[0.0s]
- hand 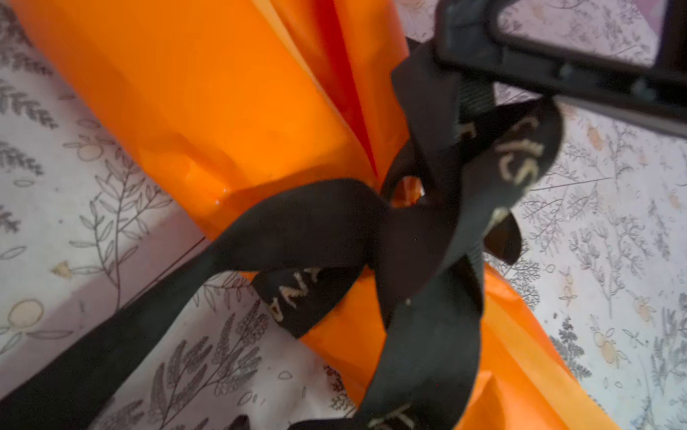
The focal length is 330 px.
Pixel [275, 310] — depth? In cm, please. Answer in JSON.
{"answer_cm": 10.9}

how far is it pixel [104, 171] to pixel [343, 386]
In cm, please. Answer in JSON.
{"answer_cm": 12.0}

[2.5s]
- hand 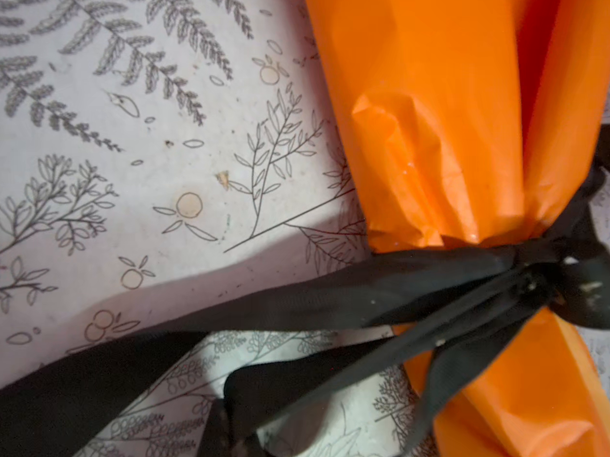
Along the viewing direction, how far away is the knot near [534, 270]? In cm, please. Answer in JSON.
{"answer_cm": 12.7}

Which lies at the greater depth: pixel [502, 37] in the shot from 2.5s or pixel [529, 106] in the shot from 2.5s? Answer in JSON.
{"answer": "pixel [529, 106] in the shot from 2.5s"}

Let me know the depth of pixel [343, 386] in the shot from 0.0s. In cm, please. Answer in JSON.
{"answer_cm": 13.2}

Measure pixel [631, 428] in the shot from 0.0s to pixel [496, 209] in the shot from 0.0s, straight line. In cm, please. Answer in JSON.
{"answer_cm": 21.9}

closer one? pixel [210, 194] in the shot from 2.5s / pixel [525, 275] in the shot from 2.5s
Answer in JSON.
{"answer": "pixel [210, 194] in the shot from 2.5s"}

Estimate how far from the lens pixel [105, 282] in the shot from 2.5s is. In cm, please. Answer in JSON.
{"answer_cm": 8.2}

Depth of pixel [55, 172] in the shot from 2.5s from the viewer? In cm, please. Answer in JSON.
{"answer_cm": 7.6}

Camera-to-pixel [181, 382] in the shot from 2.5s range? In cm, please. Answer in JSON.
{"answer_cm": 9.4}

